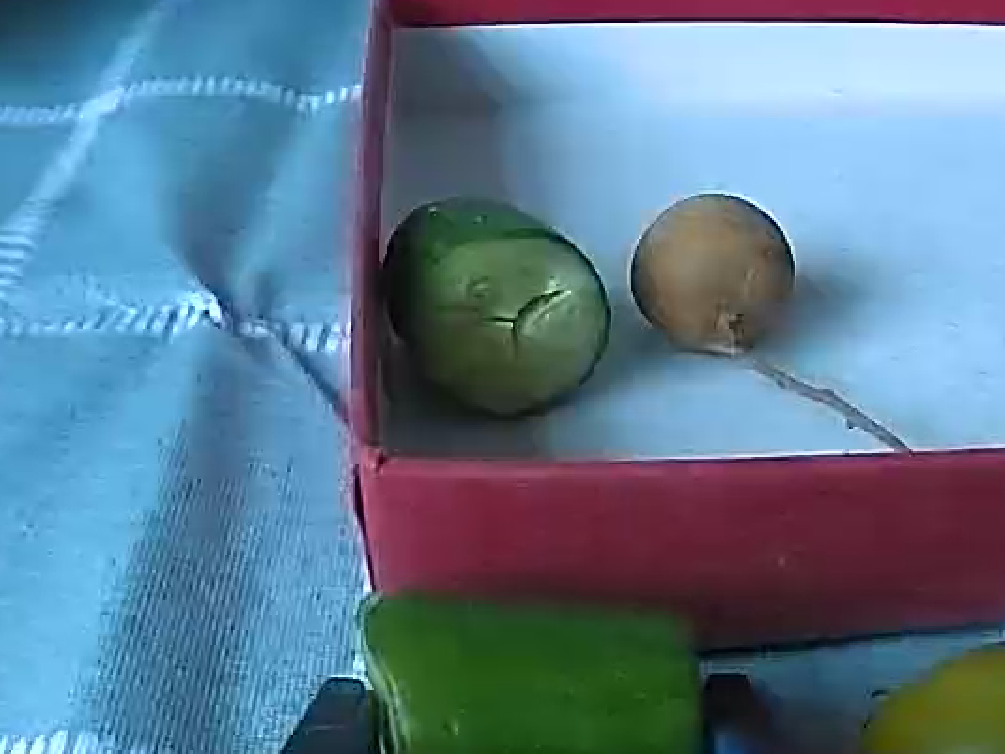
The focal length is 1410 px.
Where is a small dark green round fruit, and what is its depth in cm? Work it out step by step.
Location: (502, 309)
Endpoints: (390, 247), (593, 369)
Apparent size = sqrt((593 - 390)^2 + (369 - 247)^2) = 237 px
Real size ≈ 3.7 cm
Distance = focal length * real size / apparent size = 1410 * 3.7 / 237 = 22.0 cm
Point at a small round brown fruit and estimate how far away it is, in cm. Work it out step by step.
Location: (711, 267)
Endpoints: (641, 238), (784, 309)
Apparent size = sqrt((784 - 641)^2 + (309 - 238)^2) = 160 px
Real size ≈ 2.7 cm
Distance = focal length * real size / apparent size = 1410 * 2.7 / 160 = 23.8 cm
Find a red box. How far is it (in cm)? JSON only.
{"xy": [784, 548], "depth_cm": 17.2}
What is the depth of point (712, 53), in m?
0.330
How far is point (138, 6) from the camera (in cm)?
39.4
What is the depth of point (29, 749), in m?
0.167
